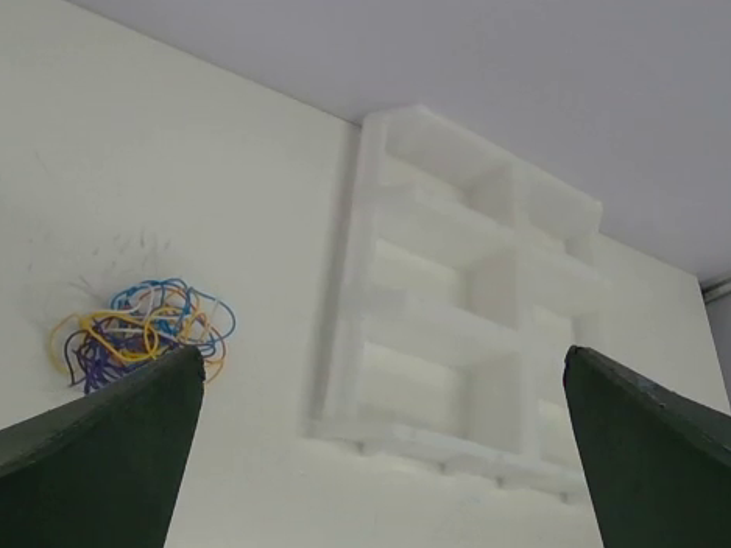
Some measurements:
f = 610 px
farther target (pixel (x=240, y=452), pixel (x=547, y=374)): Pixel (x=547, y=374).
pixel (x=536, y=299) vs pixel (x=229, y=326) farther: Pixel (x=536, y=299).
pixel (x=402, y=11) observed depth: 22.5 inches.
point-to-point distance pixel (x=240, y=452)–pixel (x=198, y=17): 15.9 inches.
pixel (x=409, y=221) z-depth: 25.1 inches.
